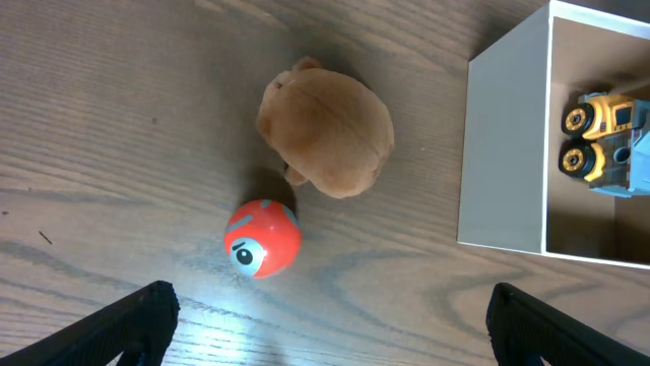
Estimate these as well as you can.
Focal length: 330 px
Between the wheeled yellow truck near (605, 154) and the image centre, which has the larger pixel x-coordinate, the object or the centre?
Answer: The object
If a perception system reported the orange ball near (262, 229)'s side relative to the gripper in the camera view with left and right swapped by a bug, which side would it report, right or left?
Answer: Right
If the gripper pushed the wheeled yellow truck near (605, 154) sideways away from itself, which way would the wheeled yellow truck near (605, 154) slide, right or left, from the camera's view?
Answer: Right
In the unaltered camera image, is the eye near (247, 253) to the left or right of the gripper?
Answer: Left
